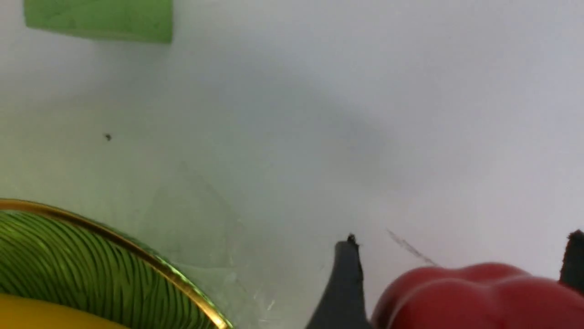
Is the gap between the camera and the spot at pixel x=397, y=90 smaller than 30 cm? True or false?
true
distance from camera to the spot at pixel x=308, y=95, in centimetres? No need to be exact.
roughly 16 cm
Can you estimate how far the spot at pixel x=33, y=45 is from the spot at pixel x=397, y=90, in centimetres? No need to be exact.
roughly 14 cm
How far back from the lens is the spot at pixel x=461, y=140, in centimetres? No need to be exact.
roughly 15 cm
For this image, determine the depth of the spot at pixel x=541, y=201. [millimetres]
roughly 153 mm
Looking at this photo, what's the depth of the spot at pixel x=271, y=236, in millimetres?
roughly 169 mm
